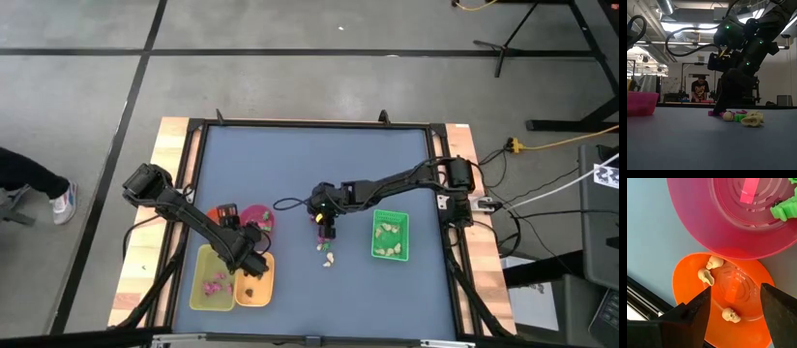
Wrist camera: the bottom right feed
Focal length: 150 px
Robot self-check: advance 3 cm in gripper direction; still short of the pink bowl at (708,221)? Yes.
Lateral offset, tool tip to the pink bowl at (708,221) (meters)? It comes to 0.020 m left.
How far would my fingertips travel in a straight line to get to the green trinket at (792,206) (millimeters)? Around 69 mm to the green trinket at (792,206).
